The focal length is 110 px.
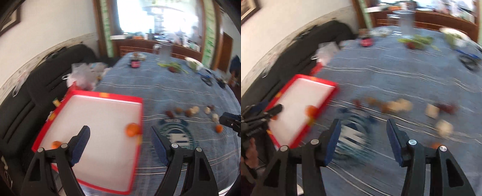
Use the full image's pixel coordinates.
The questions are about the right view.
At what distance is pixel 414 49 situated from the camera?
0.370 meters

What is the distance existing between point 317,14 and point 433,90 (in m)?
1.565

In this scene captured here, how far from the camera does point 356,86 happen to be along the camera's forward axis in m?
0.324

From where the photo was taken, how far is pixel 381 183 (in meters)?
0.147

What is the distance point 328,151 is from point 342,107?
0.702 ft

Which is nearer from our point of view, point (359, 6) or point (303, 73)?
point (303, 73)

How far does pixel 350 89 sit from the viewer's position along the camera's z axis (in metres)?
0.320

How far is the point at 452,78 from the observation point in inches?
9.11

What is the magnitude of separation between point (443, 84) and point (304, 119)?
0.407 metres

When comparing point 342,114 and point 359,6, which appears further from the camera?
point 359,6

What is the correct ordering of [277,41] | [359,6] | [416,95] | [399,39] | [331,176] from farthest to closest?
[359,6], [277,41], [399,39], [416,95], [331,176]

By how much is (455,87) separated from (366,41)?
1.392 feet

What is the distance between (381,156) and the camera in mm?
182

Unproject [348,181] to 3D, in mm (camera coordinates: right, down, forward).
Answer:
(-26, 160, 163)

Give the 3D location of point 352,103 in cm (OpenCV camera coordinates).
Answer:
(-2.3, 1.6, 28.2)

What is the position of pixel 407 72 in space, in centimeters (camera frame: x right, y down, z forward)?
(13.8, -7.7, 30.3)

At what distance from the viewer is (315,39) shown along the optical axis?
1.032 metres

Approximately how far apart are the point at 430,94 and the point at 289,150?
28.5 cm

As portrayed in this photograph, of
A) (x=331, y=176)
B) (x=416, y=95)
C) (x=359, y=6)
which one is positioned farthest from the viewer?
(x=359, y=6)

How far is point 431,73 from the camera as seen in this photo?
0.885ft

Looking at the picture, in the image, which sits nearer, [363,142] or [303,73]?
[363,142]

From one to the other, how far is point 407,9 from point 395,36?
631 millimetres

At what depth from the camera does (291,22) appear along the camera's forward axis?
0.877 metres
